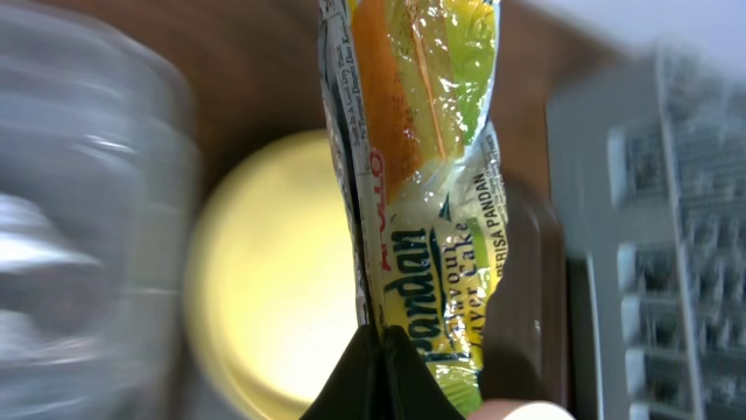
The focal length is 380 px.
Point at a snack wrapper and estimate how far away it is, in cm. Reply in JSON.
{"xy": [408, 50], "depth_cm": 9.6}
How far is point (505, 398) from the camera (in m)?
0.305
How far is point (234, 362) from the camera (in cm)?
20.9
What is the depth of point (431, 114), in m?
0.098
